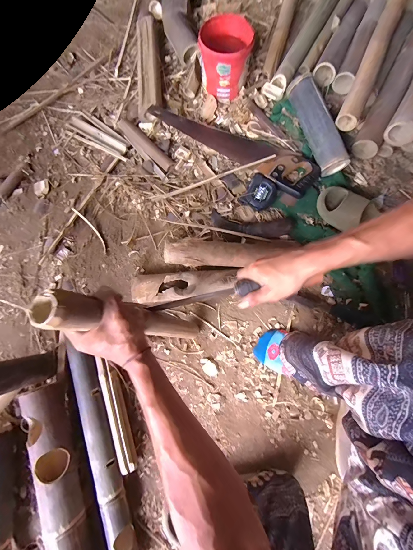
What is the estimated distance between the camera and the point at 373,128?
2.152 feet

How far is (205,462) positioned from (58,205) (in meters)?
0.729

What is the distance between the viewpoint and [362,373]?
21.4cm

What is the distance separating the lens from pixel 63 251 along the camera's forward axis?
64.4 cm

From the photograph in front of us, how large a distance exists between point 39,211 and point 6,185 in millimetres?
128

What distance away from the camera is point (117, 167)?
2.341 ft

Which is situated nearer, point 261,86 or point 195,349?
point 195,349

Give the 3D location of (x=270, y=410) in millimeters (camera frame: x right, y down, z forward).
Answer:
(152, 321, 562)

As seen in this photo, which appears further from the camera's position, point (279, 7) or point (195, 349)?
point (279, 7)

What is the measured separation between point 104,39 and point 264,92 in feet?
1.974

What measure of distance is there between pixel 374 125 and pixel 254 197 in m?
0.403

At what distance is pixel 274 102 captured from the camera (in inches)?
27.98

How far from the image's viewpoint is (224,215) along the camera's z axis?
66.0cm

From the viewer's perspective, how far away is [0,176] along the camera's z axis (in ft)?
2.343

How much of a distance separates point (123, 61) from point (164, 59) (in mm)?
136

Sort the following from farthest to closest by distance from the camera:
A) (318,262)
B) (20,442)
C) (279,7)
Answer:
1. (279,7)
2. (20,442)
3. (318,262)

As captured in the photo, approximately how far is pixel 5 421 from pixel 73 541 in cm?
29.6

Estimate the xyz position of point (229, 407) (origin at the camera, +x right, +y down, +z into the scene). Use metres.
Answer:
(0.056, 0.315, 0.566)

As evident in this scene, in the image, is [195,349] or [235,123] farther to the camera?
[235,123]

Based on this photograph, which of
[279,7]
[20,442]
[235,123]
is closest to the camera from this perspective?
[20,442]

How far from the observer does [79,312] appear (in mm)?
269

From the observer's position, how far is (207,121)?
28.42 inches

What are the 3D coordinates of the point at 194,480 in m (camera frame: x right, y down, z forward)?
(-0.012, 0.211, 0.244)
